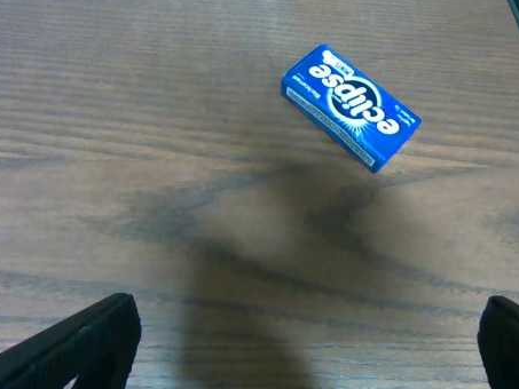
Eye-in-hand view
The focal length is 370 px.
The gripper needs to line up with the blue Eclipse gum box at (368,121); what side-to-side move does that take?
3.5 centimetres to the right
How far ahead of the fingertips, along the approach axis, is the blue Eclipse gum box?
13.0 centimetres
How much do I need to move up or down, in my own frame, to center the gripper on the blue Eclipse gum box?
1.2 centimetres up
